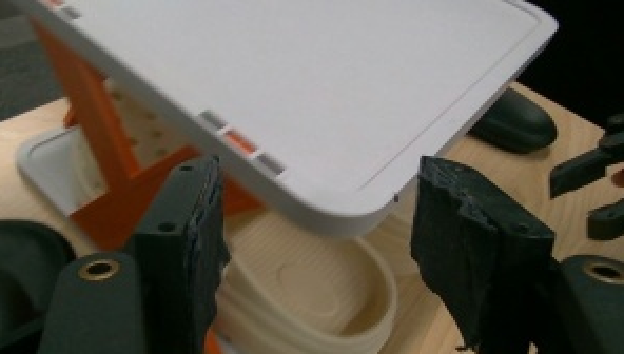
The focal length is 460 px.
depth from camera for the spot at x=5, y=74 130.2 centimeters
Distance of the spot at x=530, y=49 from the lens? 25.1 centimeters
From where this photo was taken, how far away is the spot at x=530, y=119? 48.9 centimeters
Distance of the spot at x=100, y=146 from the lens? 20.7 centimeters
does the spot at x=201, y=146 sit further than 10 centimeters away from the lens
Reply YES or NO. YES
